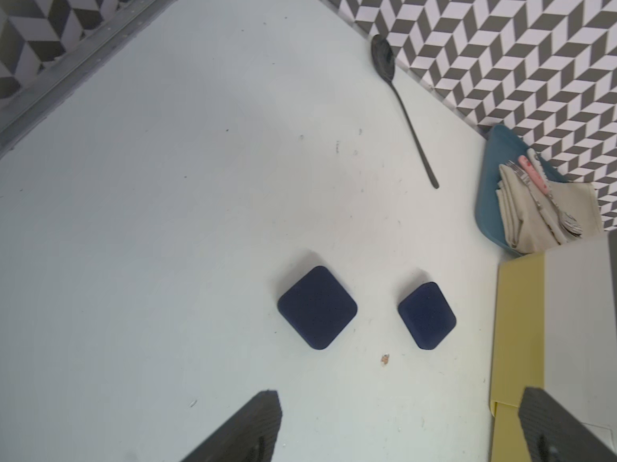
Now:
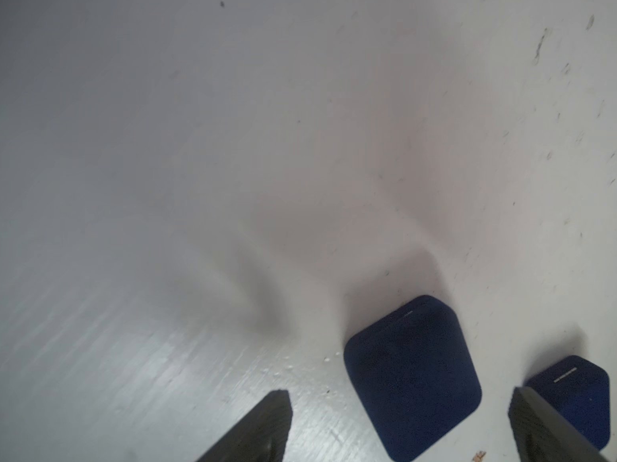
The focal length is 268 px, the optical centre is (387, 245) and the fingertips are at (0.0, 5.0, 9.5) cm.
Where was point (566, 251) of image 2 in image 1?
[393, 231]
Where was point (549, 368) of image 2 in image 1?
[410, 294]
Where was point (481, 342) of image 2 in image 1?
[360, 288]
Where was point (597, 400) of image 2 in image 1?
[433, 297]
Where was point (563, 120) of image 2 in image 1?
[363, 173]
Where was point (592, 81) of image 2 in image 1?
[372, 153]
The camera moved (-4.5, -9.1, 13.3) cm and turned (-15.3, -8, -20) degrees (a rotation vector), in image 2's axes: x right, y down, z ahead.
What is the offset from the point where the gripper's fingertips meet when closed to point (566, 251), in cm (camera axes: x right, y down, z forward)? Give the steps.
Same point in image 1: (393, 231)
Lens distortion: small
Without the rotation = (393, 231) rotated by (15.3, 8, 20) degrees = (449, 167)
Parallax in x = 449 - 566 = -117 px
Pixels from centre = 449 - 387 = 62 px
Depth = (focal length * move right - pixels from centre * move ahead) / parallax = (268 * (-4.5) - 62 * 13.3) / (-117) = (-1206 - 824.6) / (-117) = -2030.6 / (-117) = 17.4 cm
Right of the camera: about 11.5 cm
Down from the camera: about 0.3 cm
Offset = (right, down, depth) - fingertips = (11.5, 0.3, 17.4) - (0.0, 5.0, 9.5) = (11.5, -4.7, 7.9) cm
Between the fingers? no
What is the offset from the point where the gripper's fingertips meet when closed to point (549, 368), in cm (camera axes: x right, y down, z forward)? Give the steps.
Same point in image 1: (410, 294)
Lens distortion: small
Without the rotation = (410, 294) rotated by (15.3, 8, 20) degrees = (441, 235)
Parallax in y = 235 - 368 = -133 px
Pixels from centre = 235 - 245 = -10 px
Depth = (focal length * move down - pixels from centre * move ahead) / parallax = (268 * (-9.1) - (-10) * 13.3) / (-133) = (-2438.8 - (-133)) / (-133) = -2305.8 / (-133) = 17.3 cm
Right of the camera: about 10.3 cm
Down from the camera: about 7.4 cm
Offset = (right, down, depth) - fingertips = (10.3, 7.4, 17.3) - (0.0, 5.0, 9.5) = (10.3, 2.4, 7.8) cm
Between the fingers? no
